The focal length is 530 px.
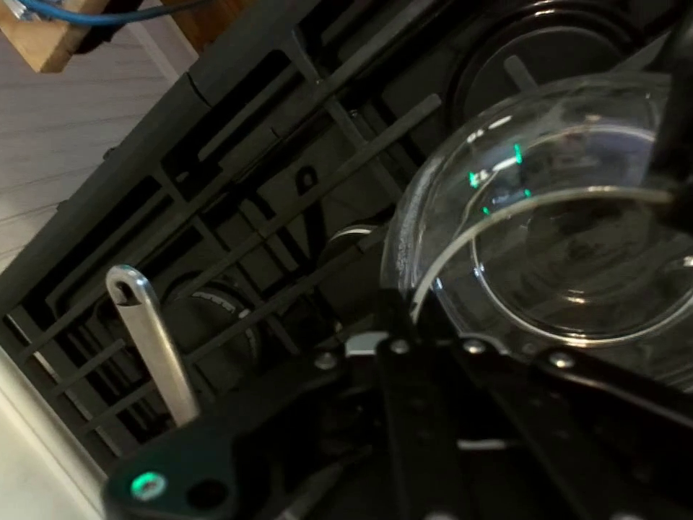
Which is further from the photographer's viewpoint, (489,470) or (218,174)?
(218,174)

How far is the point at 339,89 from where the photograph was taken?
36.3cm

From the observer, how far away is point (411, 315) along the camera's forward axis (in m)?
0.150

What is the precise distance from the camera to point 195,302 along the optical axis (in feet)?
1.621

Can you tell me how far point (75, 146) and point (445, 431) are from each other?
992mm

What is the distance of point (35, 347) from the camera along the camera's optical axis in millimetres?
561

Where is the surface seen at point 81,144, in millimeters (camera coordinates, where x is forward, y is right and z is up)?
(930, -479, 208)

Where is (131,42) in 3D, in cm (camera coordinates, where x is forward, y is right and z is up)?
(119.7, -49.6, 50.3)

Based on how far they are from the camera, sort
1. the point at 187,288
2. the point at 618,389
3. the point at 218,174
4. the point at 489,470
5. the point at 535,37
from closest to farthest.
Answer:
the point at 489,470
the point at 618,389
the point at 535,37
the point at 218,174
the point at 187,288

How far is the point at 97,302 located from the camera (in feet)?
1.709

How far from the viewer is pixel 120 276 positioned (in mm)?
321

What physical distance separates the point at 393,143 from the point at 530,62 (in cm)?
9.9

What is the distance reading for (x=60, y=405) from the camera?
609 mm

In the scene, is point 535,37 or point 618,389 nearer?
point 618,389

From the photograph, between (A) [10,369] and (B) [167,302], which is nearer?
(B) [167,302]

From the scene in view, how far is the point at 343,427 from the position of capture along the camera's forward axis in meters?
0.124

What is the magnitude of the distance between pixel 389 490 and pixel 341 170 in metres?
0.311

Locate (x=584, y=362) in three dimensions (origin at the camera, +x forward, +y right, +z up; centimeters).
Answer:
(12.2, 5.3, -2.3)

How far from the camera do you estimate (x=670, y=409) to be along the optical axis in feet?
0.351

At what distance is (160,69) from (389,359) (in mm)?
1280

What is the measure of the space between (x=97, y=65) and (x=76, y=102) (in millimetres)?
147

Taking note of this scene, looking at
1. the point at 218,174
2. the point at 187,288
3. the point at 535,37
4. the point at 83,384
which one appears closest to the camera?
the point at 535,37

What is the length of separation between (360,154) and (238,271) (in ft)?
0.513
